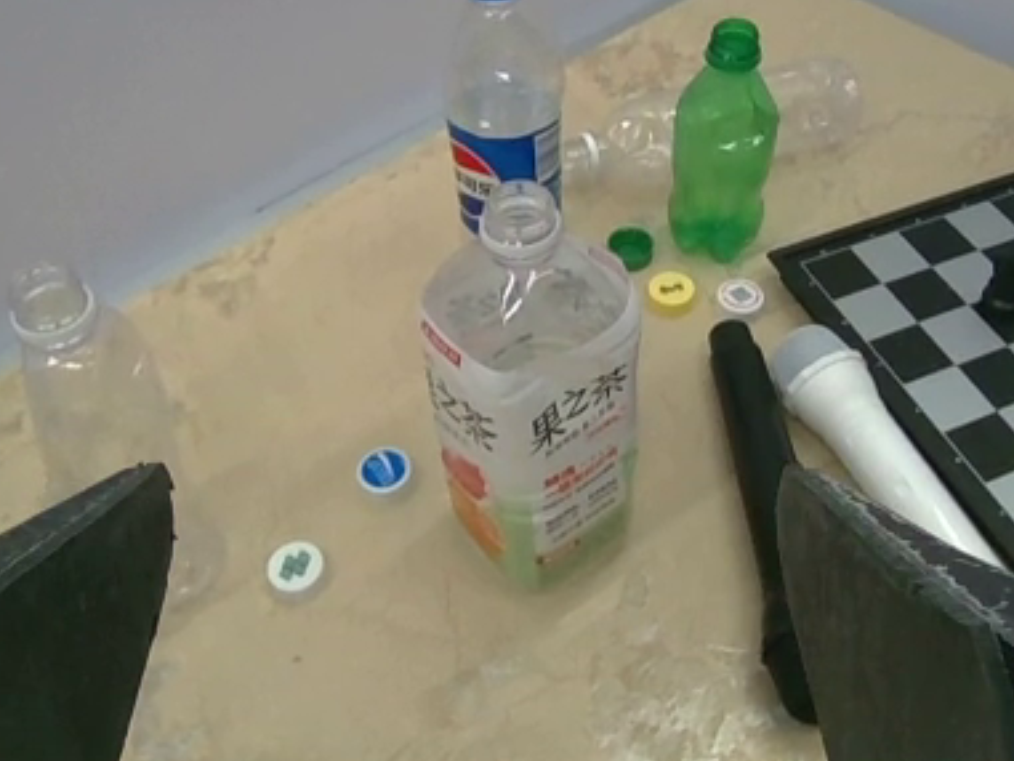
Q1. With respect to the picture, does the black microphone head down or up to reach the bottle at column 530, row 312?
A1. Up

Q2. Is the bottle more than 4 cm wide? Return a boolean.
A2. True

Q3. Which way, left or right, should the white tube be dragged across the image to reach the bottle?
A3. Left

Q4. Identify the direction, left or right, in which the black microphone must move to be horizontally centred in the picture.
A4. Left

